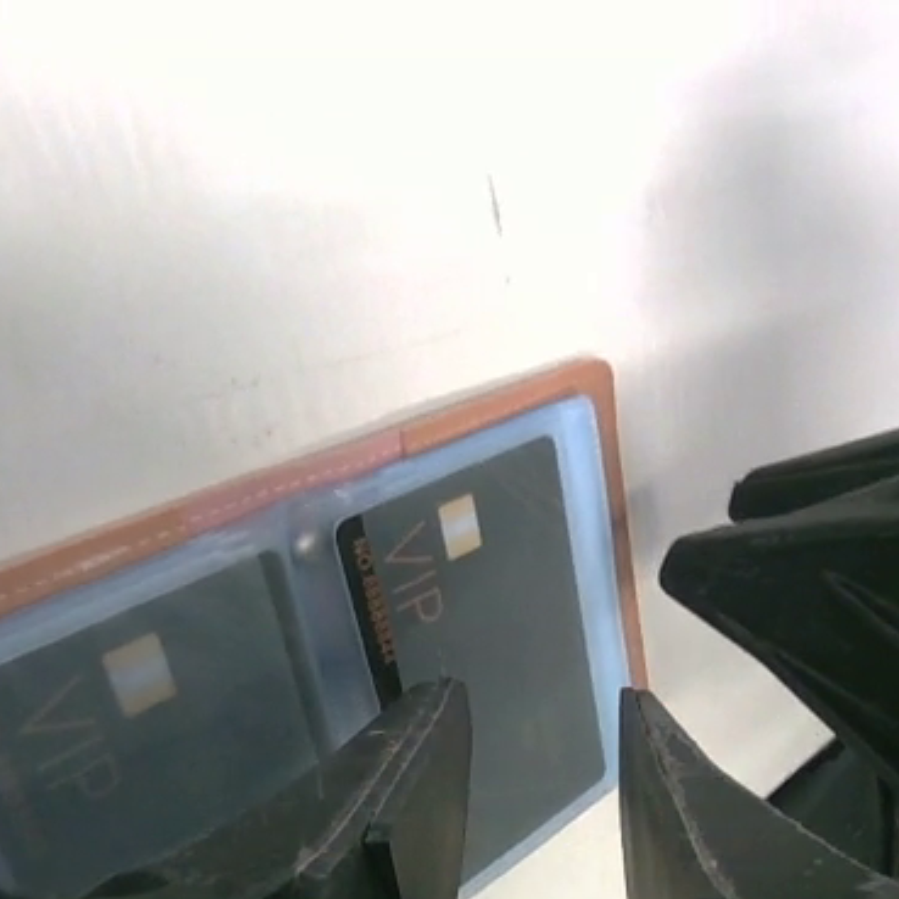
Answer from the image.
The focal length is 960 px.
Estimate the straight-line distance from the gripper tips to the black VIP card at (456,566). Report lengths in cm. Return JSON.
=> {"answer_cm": 4.6}
